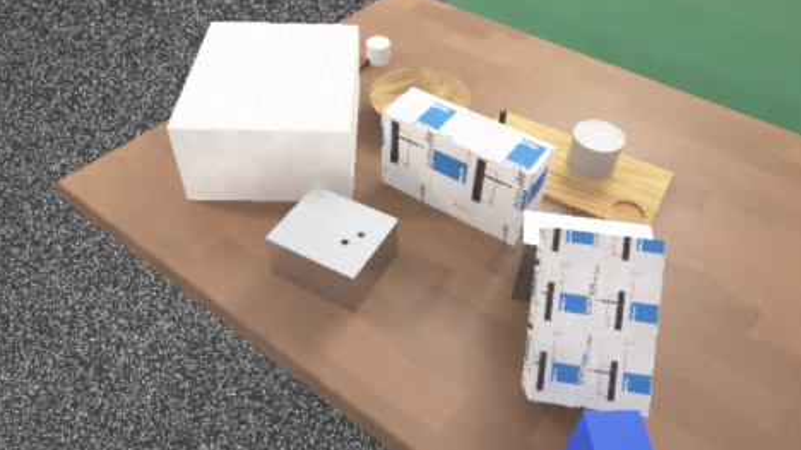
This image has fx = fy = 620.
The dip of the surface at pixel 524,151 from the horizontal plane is 0°.
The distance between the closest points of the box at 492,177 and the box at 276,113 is 1.2 inches.
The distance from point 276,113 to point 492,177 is 8.4 inches.
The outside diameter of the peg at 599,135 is 2.1 inches.
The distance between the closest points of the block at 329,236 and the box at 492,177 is 3.0 inches.
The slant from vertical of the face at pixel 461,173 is 0°.
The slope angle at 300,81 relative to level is 0°.
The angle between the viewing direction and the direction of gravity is 44°.
